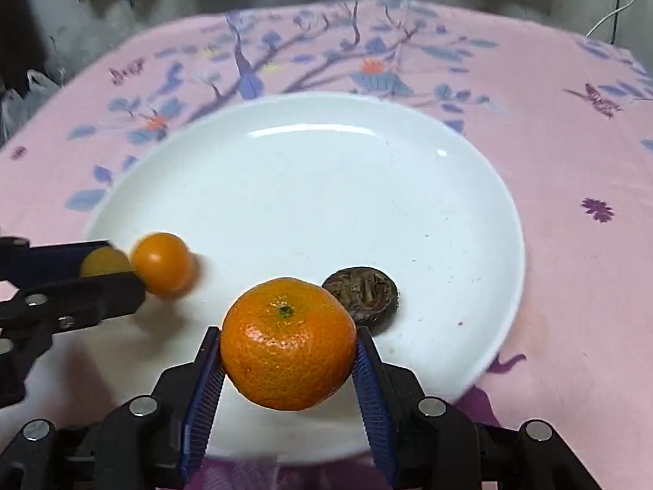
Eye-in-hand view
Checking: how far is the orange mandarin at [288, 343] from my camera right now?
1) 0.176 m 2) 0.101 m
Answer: 2) 0.101 m
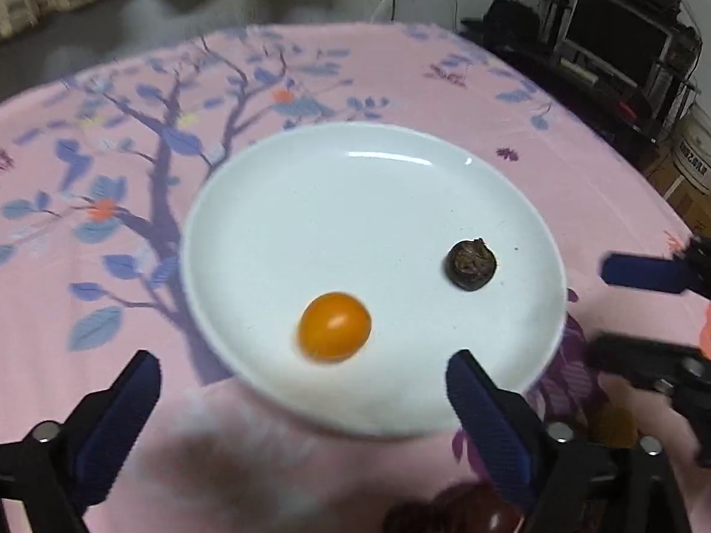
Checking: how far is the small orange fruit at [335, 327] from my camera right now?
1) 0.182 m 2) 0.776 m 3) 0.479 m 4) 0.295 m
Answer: 1) 0.182 m
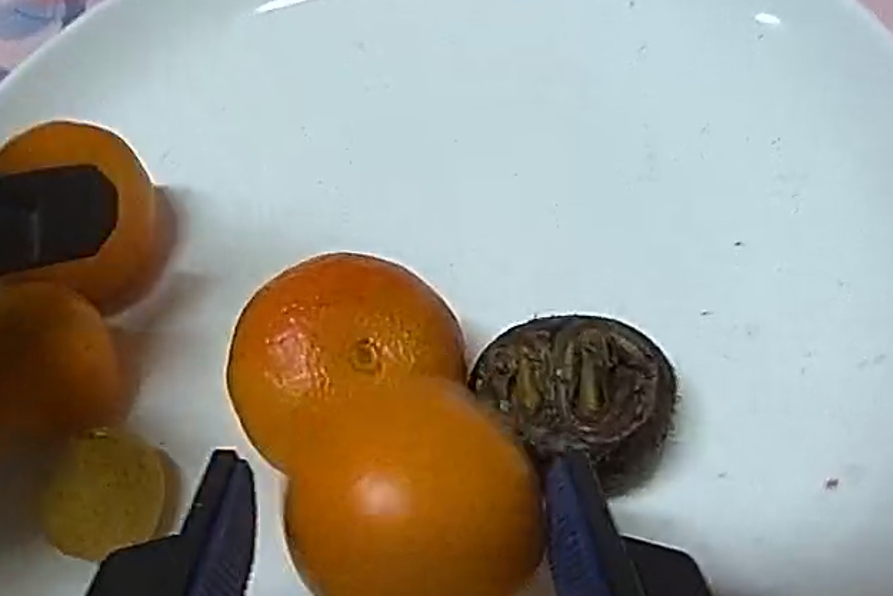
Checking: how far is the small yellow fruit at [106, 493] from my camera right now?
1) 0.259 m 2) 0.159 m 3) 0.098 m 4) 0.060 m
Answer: 2) 0.159 m
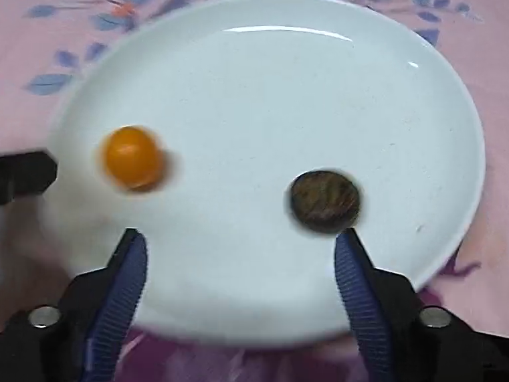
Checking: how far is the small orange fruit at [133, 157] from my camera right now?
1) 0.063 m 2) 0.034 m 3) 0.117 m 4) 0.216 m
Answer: 4) 0.216 m
